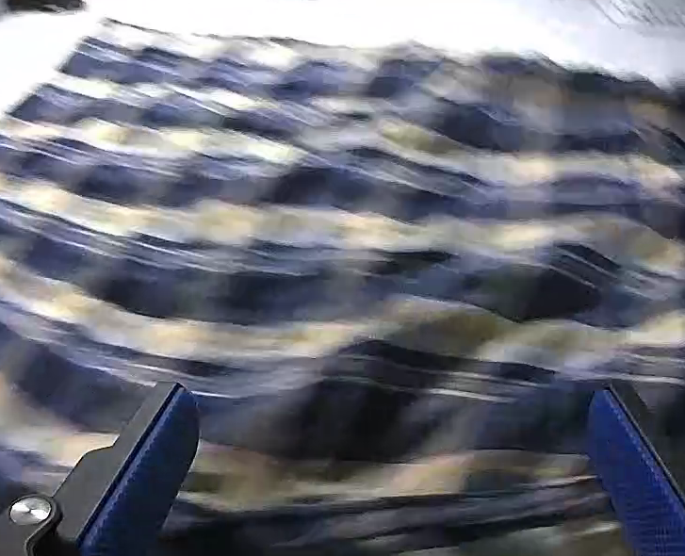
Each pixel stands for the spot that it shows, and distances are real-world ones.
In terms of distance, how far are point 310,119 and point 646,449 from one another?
7.48 inches

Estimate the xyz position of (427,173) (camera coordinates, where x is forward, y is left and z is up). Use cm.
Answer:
(19.3, -2.8, 3.5)

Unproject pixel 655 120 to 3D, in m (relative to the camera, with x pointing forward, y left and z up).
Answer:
(0.204, -0.126, 0.063)

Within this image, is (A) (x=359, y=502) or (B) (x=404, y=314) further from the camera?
(B) (x=404, y=314)

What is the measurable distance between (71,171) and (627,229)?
0.722 ft

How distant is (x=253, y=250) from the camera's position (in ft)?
0.591

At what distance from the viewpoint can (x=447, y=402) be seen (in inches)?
5.13

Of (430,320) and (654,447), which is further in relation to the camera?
(430,320)

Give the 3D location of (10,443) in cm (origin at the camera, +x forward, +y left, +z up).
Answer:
(13.6, 9.1, -4.6)

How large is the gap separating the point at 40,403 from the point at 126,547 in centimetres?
8.8

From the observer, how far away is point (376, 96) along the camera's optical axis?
0.241m

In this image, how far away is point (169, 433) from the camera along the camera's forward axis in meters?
0.102

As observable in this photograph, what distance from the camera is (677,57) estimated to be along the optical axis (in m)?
0.339

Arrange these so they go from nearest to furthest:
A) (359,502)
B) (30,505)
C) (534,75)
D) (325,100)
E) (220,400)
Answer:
(30,505) < (359,502) < (220,400) < (534,75) < (325,100)

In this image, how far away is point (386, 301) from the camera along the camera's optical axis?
15.4 centimetres

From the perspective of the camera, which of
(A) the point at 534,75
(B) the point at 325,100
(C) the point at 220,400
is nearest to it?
(C) the point at 220,400

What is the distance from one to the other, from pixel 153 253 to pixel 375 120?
99 millimetres

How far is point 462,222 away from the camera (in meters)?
0.175

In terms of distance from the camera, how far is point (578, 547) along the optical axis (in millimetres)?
105

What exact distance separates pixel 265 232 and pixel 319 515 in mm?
93

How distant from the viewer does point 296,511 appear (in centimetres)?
12.3

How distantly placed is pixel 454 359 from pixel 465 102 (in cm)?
12.4

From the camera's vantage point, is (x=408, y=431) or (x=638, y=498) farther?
(x=408, y=431)
